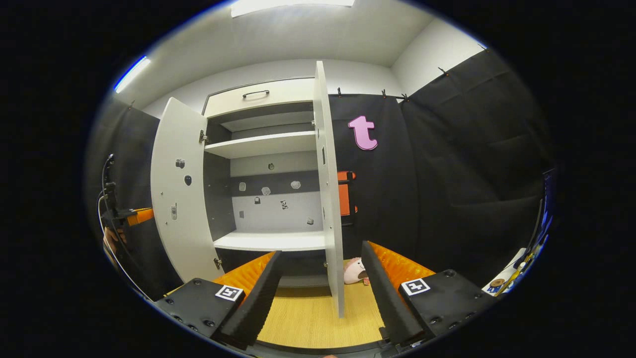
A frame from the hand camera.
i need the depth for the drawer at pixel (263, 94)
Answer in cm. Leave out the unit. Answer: 50
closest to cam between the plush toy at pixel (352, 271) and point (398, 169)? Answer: plush toy at pixel (352, 271)
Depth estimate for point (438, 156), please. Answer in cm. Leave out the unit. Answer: 78
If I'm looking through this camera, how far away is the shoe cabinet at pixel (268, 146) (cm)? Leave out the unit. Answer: 63
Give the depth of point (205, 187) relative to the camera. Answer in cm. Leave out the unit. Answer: 53
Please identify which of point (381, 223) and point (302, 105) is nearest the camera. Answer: point (302, 105)
